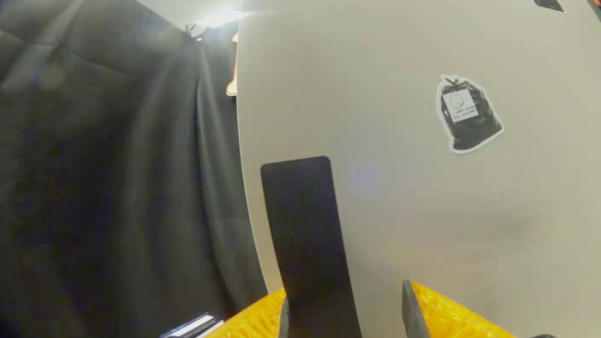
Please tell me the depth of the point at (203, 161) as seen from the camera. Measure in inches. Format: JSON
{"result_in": 34.3}

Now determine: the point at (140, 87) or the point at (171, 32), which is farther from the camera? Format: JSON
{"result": "point at (171, 32)"}

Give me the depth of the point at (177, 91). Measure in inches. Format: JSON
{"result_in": 34.2}

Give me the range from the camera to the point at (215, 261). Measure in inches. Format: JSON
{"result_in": 32.4}

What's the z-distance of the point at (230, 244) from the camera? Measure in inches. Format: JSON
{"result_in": 31.8}

